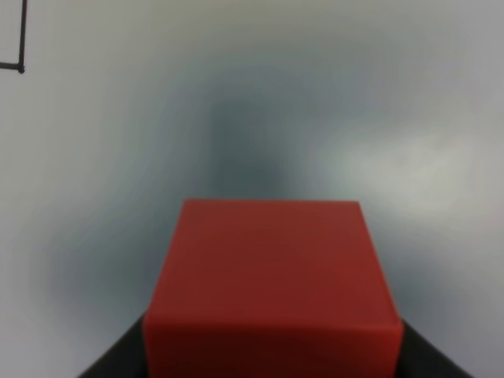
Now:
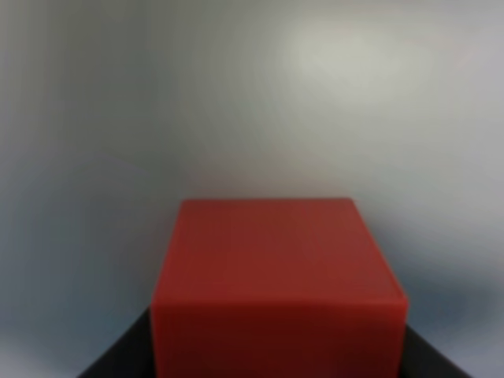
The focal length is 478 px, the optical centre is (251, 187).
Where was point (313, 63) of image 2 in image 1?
out of view
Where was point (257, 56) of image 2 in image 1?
out of view
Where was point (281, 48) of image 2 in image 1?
out of view
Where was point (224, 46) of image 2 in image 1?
out of view
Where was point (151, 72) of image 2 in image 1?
out of view
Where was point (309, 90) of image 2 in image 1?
out of view
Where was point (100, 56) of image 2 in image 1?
out of view
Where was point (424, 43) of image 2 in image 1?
out of view
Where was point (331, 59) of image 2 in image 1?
out of view
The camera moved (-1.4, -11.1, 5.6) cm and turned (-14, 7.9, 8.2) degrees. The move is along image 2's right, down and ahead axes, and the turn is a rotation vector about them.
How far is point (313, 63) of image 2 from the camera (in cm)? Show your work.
Match in image 1: out of view, so can't triangulate
Depth ≈ 10.0 cm
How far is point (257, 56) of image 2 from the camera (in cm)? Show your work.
Match in image 1: out of view, so can't triangulate
Depth ≈ 9.8 cm
